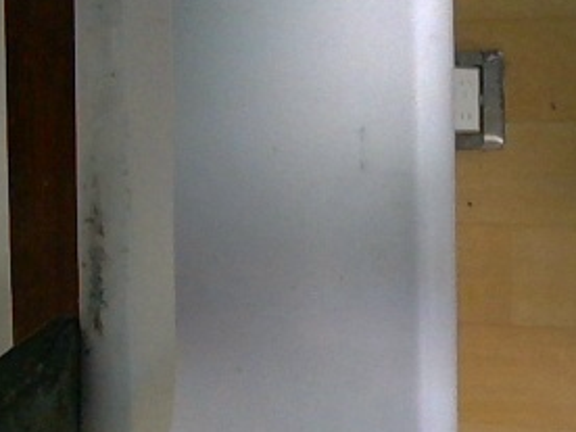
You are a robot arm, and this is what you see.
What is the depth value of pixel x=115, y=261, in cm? ~10 centimetres
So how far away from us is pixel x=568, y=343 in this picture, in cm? ~97 centimetres
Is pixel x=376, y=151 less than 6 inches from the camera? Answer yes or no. no
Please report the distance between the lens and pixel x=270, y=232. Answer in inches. ~11 inches
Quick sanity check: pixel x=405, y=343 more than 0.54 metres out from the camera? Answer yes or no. no
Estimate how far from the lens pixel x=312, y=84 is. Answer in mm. ~264 millimetres
